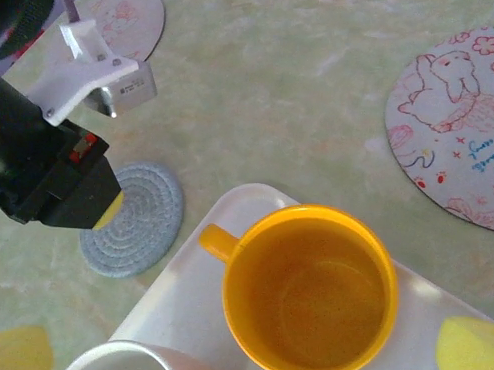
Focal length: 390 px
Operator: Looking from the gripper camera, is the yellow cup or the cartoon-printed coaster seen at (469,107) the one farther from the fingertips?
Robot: cartoon-printed coaster
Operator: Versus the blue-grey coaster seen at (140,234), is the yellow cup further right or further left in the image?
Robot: right
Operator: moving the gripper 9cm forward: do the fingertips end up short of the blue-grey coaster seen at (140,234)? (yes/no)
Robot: yes
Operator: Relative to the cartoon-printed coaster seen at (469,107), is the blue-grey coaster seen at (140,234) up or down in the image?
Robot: down
